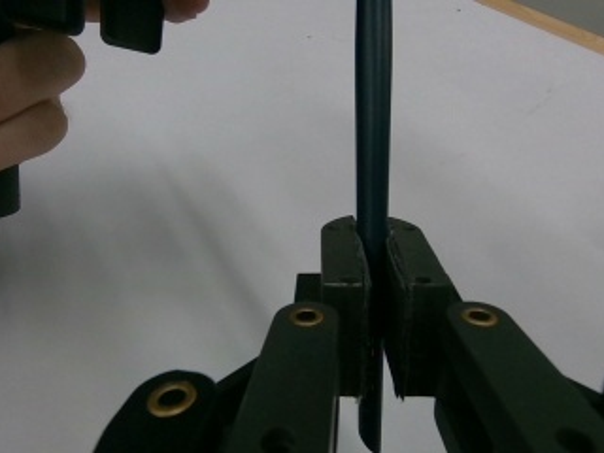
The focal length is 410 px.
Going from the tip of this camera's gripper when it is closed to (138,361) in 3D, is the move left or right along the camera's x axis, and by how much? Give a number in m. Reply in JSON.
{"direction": "left", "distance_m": 0.082}

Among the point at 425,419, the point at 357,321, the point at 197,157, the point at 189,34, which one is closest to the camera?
the point at 357,321

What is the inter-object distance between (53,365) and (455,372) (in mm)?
162

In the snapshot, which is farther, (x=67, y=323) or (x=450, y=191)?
(x=450, y=191)

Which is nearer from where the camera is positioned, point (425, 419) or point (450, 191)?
point (425, 419)

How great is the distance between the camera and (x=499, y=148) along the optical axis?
0.26 meters

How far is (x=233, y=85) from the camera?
12.34 inches

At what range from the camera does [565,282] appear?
18.8 cm

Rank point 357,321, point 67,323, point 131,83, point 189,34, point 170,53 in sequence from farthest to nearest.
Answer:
point 189,34 → point 170,53 → point 131,83 → point 67,323 → point 357,321

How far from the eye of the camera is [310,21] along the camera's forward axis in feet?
1.30

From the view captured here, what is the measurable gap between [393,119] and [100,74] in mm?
227

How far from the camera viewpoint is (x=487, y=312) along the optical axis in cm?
6.7

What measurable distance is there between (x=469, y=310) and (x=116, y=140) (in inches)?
10.09

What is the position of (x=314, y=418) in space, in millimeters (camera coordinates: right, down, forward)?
(2, 23, 49)

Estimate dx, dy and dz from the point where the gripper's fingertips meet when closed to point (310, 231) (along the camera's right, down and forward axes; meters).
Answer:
(-0.012, -0.004, 0.102)

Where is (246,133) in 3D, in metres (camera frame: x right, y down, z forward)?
(-0.036, -0.061, 0.272)

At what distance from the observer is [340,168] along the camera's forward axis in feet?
0.81

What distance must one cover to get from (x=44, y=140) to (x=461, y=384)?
0.17m

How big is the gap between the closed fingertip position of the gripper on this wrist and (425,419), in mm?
80

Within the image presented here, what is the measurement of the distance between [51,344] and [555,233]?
243 millimetres

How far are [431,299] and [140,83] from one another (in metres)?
0.31

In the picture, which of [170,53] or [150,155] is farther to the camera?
[170,53]

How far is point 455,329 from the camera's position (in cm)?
6.4

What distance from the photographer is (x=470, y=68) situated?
1.088 feet

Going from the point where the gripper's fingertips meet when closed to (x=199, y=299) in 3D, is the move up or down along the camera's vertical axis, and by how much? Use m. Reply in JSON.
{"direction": "down", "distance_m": 0.026}

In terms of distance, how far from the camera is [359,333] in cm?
7.4

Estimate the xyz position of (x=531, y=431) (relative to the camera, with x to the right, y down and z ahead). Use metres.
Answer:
(0.026, 0.023, 0.045)
